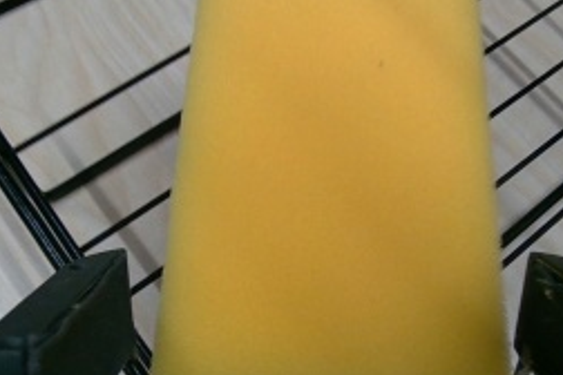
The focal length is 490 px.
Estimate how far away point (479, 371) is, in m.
0.091
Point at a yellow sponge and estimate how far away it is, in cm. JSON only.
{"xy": [334, 188], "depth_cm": 9.9}
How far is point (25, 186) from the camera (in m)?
0.125
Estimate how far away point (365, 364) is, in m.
0.092
